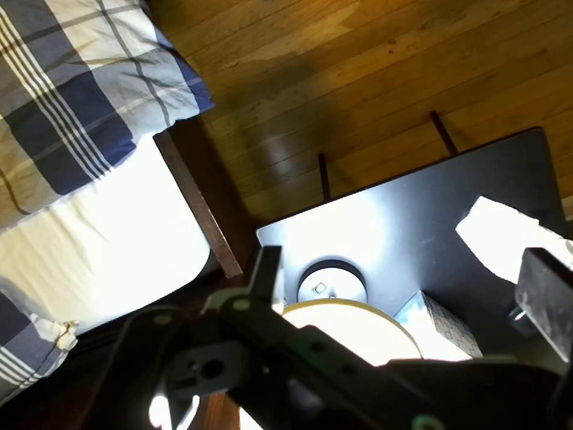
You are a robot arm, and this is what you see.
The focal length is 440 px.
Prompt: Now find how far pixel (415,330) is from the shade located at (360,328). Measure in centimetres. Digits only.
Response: 20.9

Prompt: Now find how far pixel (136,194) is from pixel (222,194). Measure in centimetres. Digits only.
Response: 29.2

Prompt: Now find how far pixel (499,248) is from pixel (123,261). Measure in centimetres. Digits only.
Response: 67.5

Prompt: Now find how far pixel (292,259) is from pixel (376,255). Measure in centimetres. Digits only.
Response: 14.2

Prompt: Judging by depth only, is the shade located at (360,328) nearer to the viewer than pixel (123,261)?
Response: Yes

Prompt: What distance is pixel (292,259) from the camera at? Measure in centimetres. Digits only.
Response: 74.8

